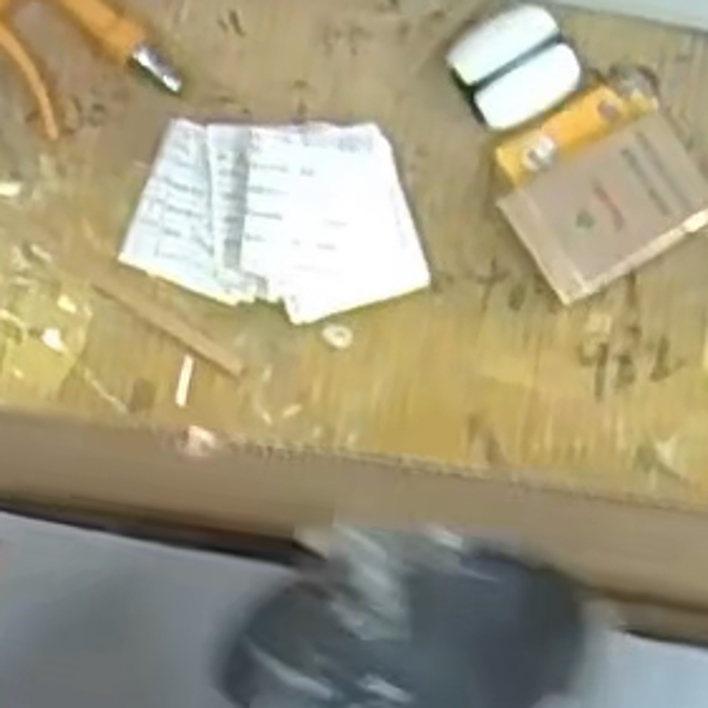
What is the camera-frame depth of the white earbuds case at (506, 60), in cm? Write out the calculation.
Opposite edges: (464, 98), (565, 37)
Real span across the line of sight ~ 5.5 cm
Span in pixels = sqrt((565 - 464)**2 + (98 - 37)**2) = 118 px
Focal length ~ 1470 px
Distance = focal length * real span / span in pixels = 1470 * 5.5 / 118 = 68.5 cm
